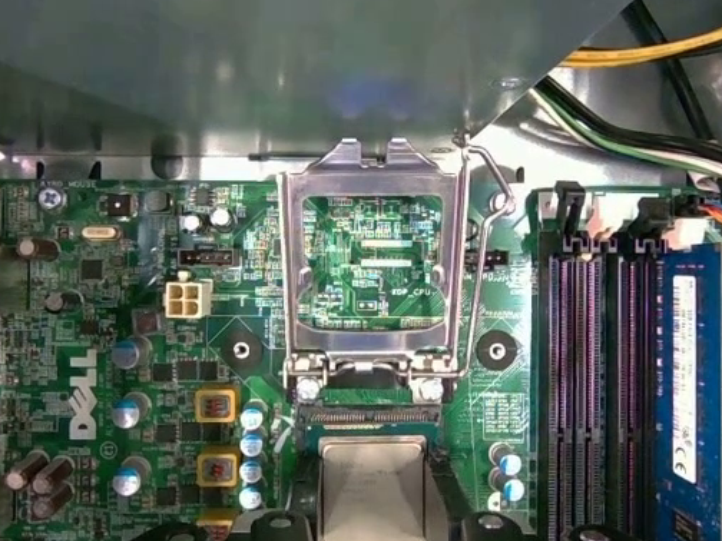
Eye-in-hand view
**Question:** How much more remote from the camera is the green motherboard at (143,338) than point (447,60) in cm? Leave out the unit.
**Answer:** 7.2

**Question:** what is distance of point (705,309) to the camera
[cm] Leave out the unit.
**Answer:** 14.6

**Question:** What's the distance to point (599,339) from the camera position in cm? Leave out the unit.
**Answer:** 16.8

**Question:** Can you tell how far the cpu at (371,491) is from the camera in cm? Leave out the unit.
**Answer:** 16.0

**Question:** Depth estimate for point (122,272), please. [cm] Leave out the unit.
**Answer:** 16.4

